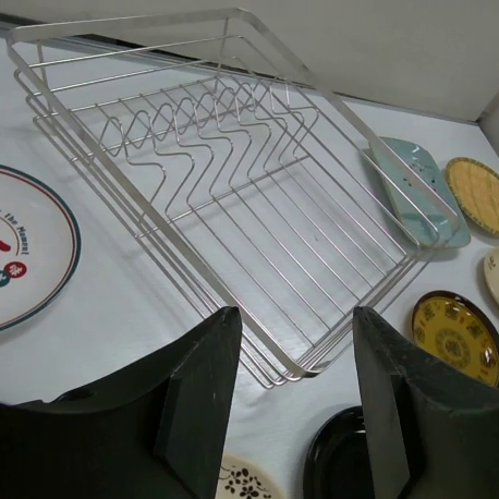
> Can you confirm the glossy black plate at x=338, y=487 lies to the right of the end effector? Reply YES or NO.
YES
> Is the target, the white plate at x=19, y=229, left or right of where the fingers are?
left
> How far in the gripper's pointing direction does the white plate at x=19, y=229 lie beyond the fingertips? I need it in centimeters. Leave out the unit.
19.1
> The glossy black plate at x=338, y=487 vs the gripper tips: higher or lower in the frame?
lower
